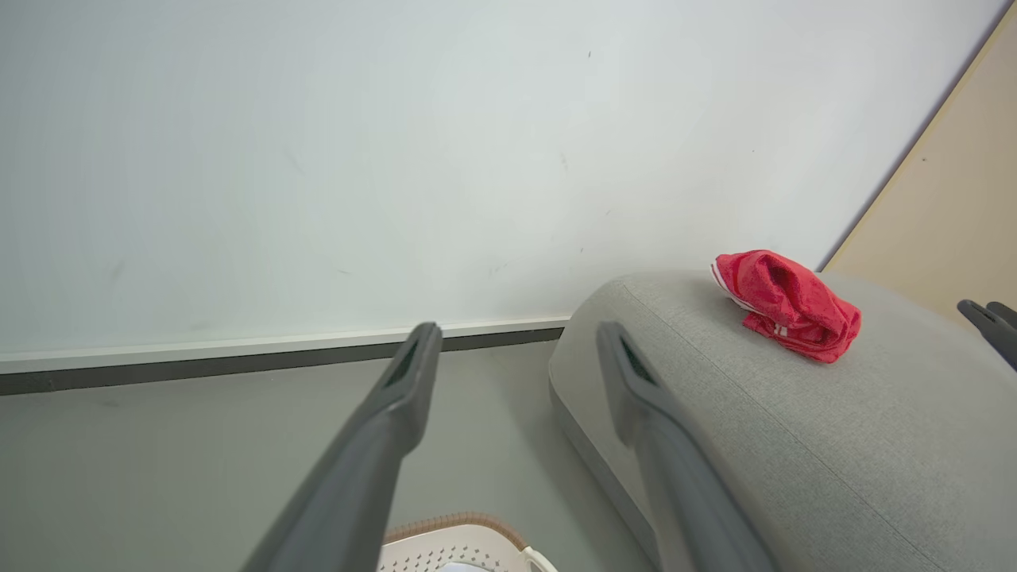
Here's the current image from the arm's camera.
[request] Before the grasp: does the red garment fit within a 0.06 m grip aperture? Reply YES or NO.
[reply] NO
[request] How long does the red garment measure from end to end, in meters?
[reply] Maybe 0.184 m.
